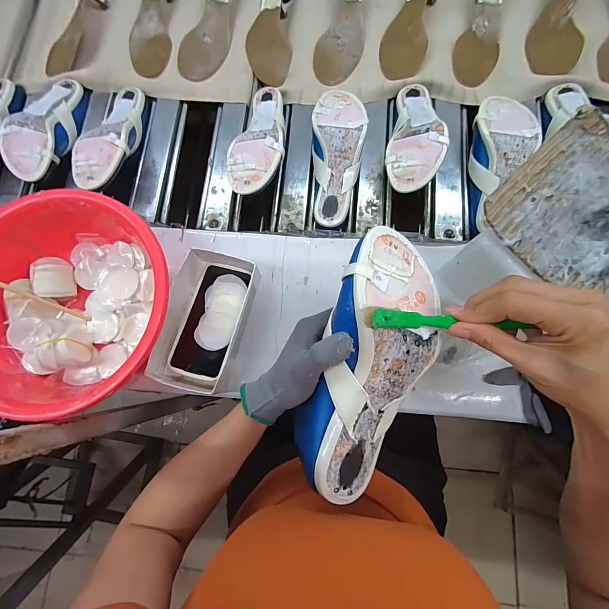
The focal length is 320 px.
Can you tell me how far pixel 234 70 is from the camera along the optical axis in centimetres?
62.0

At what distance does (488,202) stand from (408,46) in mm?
483

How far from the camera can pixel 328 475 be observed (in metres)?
0.258

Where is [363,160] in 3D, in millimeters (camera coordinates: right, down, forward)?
(104, -257, 563)

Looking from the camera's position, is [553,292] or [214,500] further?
[214,500]

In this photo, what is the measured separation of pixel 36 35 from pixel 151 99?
1.181 feet

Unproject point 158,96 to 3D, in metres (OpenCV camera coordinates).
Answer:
(-0.283, -0.403, 0.612)

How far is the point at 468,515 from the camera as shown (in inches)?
46.65

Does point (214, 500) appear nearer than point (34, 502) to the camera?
Yes

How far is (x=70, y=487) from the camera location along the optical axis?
114.2 cm

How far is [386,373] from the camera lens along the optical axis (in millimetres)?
257

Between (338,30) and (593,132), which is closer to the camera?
(593,132)

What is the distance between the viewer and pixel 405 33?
59.8 cm

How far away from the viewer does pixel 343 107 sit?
52.5 centimetres

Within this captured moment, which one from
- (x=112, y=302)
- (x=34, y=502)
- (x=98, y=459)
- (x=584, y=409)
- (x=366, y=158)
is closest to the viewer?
(x=584, y=409)

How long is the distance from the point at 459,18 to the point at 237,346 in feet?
2.444

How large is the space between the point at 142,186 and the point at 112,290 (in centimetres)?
22.5

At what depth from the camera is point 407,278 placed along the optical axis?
10.58 inches

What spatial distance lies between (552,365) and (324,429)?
0.172 m

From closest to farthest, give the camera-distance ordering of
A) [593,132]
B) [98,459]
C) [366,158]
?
[593,132] → [366,158] → [98,459]

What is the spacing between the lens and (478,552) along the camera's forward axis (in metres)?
1.140

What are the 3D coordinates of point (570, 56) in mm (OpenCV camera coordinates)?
(478, -445, 567)

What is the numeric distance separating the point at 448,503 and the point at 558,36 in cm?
143.1
